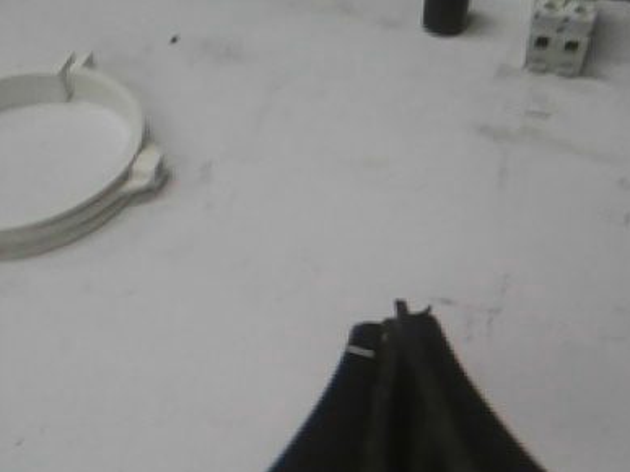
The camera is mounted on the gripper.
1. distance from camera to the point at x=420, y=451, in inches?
3.3 inches
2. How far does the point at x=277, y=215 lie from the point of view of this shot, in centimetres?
41.3 centimetres
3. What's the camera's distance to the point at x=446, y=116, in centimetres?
45.9 centimetres
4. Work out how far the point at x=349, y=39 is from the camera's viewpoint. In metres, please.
0.508 metres
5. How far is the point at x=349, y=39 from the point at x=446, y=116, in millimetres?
93 millimetres
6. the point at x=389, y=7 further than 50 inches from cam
No
